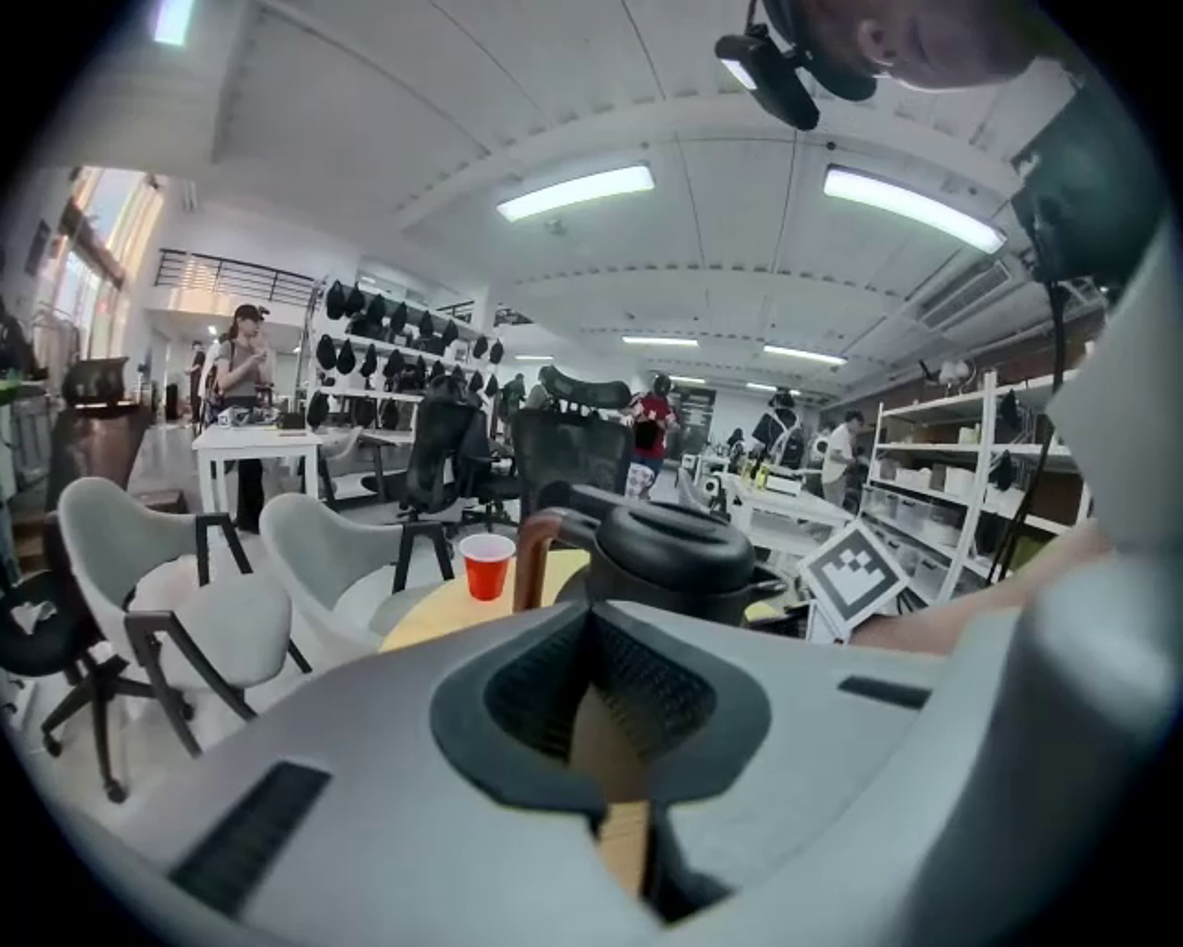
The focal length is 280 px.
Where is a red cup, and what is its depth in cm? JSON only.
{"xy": [483, 583], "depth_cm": 35.5}
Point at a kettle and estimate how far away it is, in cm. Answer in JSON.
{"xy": [671, 557], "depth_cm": 12.3}
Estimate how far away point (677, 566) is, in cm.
12.1
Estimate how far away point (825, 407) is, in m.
4.38
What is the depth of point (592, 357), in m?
5.28
